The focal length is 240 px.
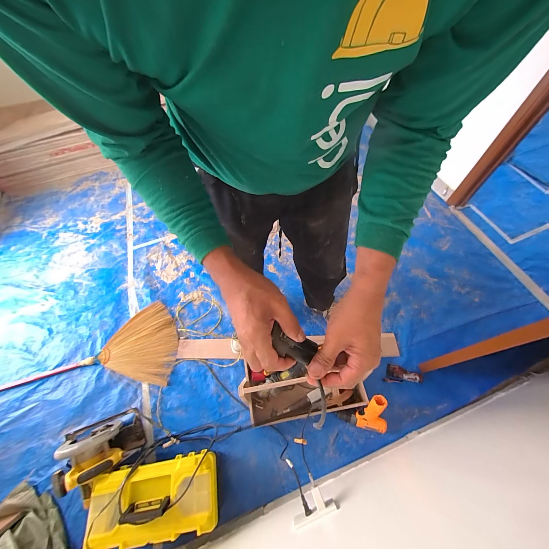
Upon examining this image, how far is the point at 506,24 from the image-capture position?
17.8cm

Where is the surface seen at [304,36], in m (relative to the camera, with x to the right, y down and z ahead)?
(0.023, -0.180, 0.181)

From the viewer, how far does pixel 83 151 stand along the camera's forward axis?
168.7cm

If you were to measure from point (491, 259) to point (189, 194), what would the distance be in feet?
5.38

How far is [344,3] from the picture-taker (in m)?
0.16

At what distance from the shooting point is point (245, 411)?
1.00 m

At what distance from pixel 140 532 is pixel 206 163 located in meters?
1.03

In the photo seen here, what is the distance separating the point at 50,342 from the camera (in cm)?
117.0

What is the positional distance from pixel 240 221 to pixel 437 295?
45.24 inches

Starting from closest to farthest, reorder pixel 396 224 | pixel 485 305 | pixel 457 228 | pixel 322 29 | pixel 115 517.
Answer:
pixel 322 29 < pixel 396 224 < pixel 115 517 < pixel 485 305 < pixel 457 228

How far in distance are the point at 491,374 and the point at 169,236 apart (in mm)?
1743

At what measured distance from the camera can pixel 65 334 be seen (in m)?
1.20

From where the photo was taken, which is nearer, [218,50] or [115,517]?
[218,50]

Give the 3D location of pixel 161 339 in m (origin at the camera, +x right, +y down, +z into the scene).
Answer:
(-0.542, 0.313, 1.149)

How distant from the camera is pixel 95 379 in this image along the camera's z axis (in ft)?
3.56

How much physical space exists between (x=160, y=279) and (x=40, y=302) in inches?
24.20

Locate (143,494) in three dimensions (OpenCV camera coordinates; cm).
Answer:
(-40.9, 68.9, 75.0)

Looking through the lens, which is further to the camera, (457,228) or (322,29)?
(457,228)

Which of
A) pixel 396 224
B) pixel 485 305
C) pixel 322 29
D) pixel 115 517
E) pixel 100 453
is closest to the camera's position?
pixel 322 29

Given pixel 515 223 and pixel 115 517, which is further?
pixel 515 223

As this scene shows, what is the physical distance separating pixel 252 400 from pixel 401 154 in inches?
37.56

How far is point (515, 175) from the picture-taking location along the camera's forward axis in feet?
5.29

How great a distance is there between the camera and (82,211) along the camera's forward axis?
158.5cm
